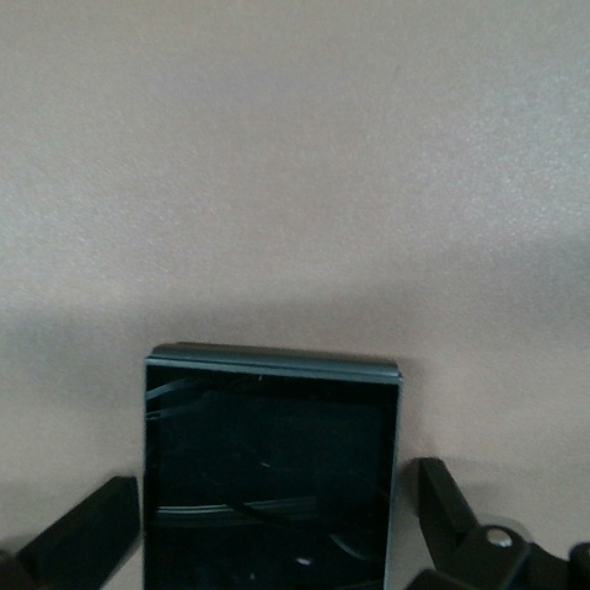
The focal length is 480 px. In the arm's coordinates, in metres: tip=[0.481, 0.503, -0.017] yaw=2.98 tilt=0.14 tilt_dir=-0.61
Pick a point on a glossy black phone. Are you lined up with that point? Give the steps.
Glossy black phone: at (269, 479)
Where the gripper would land: (277, 470)
Offset right in the image ≈ 0.003 m
Offset up in the image ≈ 0.010 m
Image right, in the arm's axes = (cos(yaw), sin(yaw)) = (cos(2.98), sin(2.98)) = (-0.987, 0.161)
Image up, in the arm's axes = (-sin(yaw), cos(yaw)) = (-0.161, -0.987)
Move = offset right * image right + offset up * image up = 0.003 * (-0.987, 0.161) + 0.010 * (-0.161, -0.987) = (-0.005, -0.009) m
Goal = tip + move = (0.481, 0.503) + (-0.005, -0.009) = (0.476, 0.494) m
Distance to move = sqrt((-0.005)^2 + (-0.009)^2) = 0.010 m
Lined up (within 0.02 m)? 0.010 < 0.02, so yes
